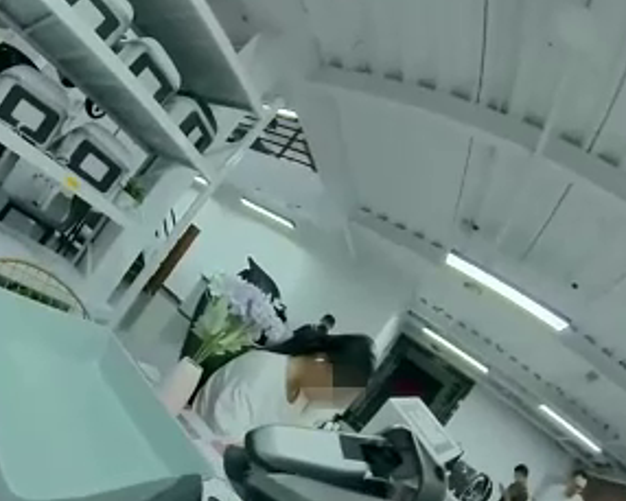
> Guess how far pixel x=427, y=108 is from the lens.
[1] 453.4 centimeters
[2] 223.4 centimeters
2
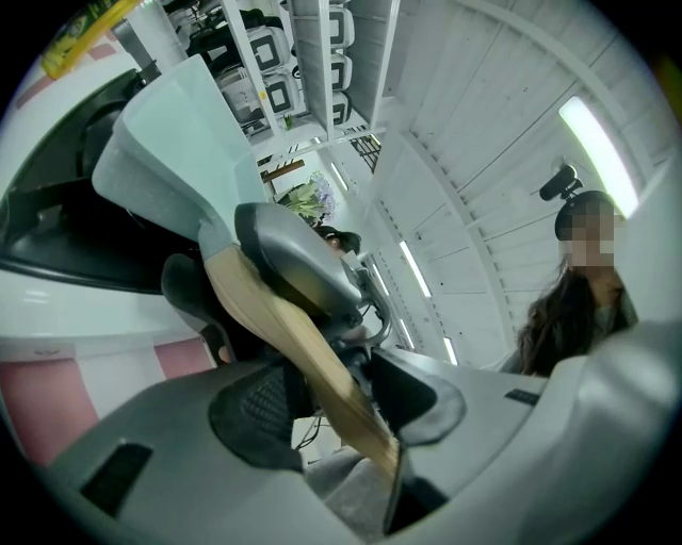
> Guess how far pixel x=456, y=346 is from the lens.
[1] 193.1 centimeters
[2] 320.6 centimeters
2
